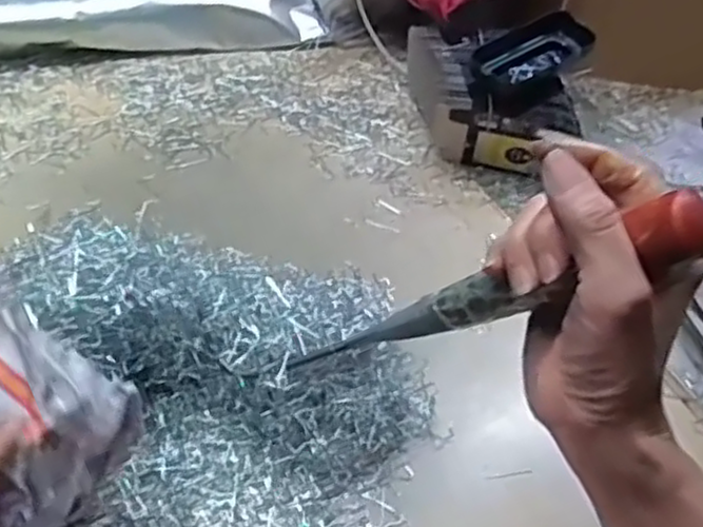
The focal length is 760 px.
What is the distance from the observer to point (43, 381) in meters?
0.38

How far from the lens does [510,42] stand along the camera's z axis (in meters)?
0.66

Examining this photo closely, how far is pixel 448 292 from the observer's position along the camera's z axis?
370 mm

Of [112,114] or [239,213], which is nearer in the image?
[239,213]

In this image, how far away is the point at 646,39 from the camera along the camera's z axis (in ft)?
3.06

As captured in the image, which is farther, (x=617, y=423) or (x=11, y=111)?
(x=11, y=111)

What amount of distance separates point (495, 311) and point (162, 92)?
1.604 ft

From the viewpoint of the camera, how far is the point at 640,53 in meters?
0.95

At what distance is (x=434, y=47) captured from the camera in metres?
0.68

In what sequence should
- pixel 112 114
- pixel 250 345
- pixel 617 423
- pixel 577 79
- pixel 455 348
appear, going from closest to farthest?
1. pixel 617 423
2. pixel 250 345
3. pixel 455 348
4. pixel 112 114
5. pixel 577 79

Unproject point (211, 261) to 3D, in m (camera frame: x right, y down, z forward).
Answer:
(-0.092, -0.001, 0.495)

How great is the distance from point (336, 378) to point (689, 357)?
271 millimetres

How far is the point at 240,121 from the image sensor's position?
70.8cm

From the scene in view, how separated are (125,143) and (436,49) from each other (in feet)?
0.95

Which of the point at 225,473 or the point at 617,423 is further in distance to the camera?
the point at 225,473

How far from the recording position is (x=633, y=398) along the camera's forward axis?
0.29m

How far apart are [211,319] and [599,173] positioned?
0.27m

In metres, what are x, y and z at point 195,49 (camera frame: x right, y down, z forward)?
(-0.158, -0.216, 0.772)

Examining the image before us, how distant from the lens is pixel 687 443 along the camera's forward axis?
52.2cm

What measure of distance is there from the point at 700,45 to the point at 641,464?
744 millimetres

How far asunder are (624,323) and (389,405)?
24.6 cm

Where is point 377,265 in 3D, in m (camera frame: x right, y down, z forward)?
(0.021, 0.002, 0.612)

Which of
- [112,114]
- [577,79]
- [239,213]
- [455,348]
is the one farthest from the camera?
[577,79]
